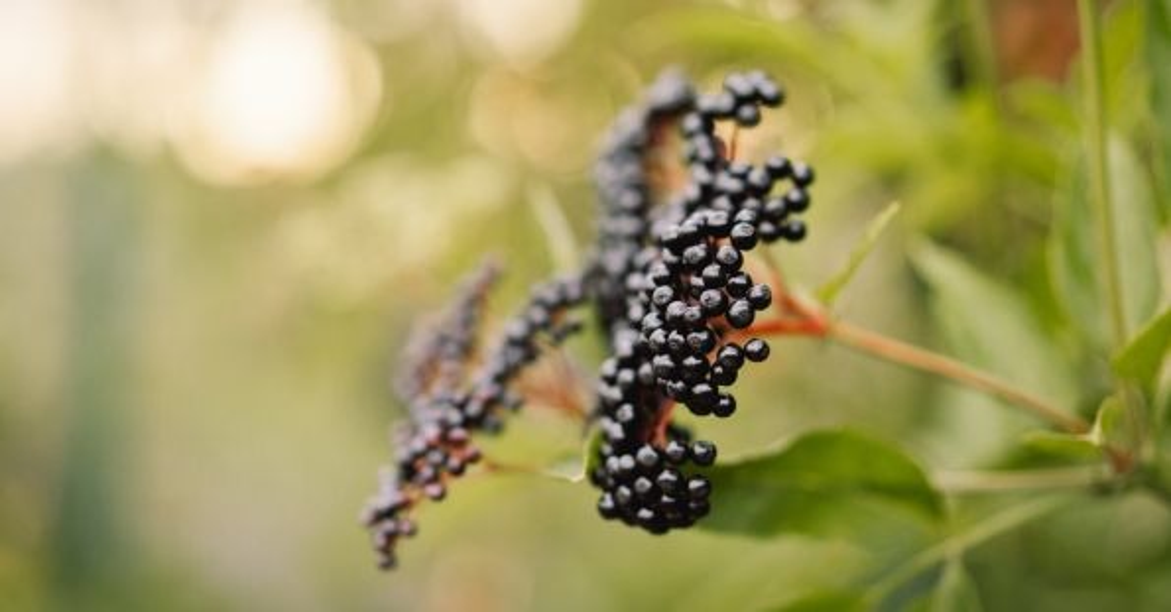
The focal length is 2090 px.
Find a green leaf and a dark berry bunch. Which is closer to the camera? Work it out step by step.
Green leaf: at (817, 487), depth ≈ 49.7 cm
Dark berry bunch: at (640, 315), depth ≈ 43.8 cm
Comparison: 43.8 < 49.7
Answer: dark berry bunch
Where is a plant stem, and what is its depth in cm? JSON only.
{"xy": [951, 372], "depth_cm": 49.3}
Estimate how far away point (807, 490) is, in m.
0.49
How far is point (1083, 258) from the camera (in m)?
0.50
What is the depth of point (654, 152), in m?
0.53
